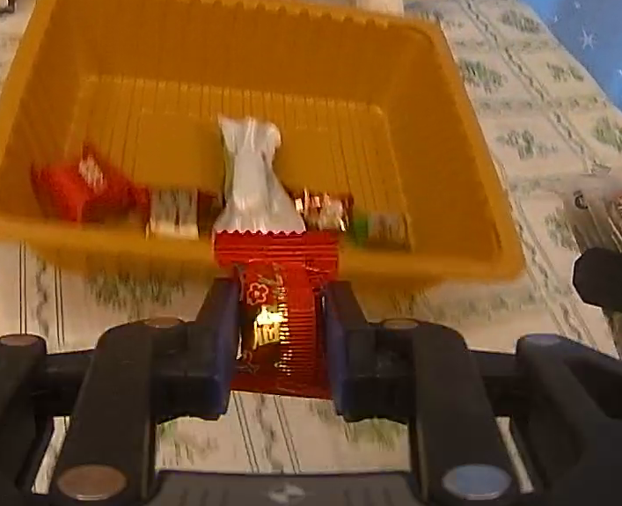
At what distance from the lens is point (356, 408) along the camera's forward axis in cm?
10.2

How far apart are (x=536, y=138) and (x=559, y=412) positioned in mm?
459

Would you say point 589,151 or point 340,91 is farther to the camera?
point 589,151

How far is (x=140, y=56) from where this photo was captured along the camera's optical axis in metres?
0.420

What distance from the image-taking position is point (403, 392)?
0.327ft

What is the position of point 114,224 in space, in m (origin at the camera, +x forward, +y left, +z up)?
(0.351, 0.108, 0.014)

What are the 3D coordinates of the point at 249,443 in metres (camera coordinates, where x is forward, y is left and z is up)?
(0.304, 0.028, -0.091)

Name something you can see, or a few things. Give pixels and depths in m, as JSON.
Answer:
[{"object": "red candy", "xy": [281, 320], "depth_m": 0.151}, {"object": "orange tray", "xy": [479, 166], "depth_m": 0.365}]

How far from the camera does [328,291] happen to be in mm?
147

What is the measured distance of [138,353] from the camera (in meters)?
0.092

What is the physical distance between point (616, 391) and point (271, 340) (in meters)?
0.083

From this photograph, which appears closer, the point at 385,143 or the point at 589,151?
the point at 385,143

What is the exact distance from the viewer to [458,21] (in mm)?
592

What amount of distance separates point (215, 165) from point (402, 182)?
0.123m

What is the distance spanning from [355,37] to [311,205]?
0.140 metres

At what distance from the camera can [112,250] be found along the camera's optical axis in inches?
10.89

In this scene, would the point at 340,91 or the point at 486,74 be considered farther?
the point at 486,74

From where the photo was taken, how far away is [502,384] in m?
0.096
